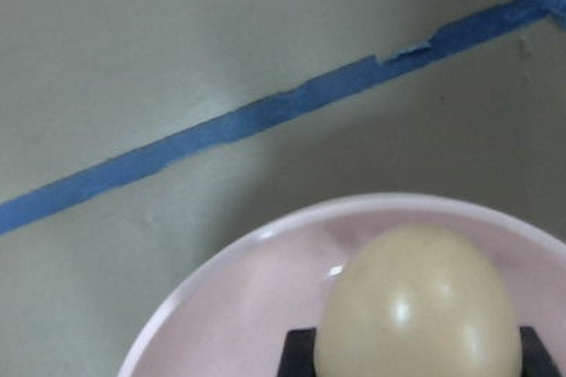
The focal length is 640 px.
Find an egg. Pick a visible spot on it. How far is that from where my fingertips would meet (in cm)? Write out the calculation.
Where the fingertips would meet: pixel (408, 368), depth: about 16.0 cm
Egg: pixel (418, 344), depth: about 13.2 cm
Forward = object depth - fingertip depth = 13.2 - 16.0 = -2.8 cm
Right of the fingertips: about 0.0 cm
Down from the fingertips: about -1.5 cm
Distance = sqrt(forward^2 + right^2 + down^2) = sqrt((-2.8)^2 + 0.0^2 + (-1.5)^2) = 3.2 cm
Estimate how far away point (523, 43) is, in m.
0.215
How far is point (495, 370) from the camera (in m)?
0.133
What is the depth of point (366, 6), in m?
0.212
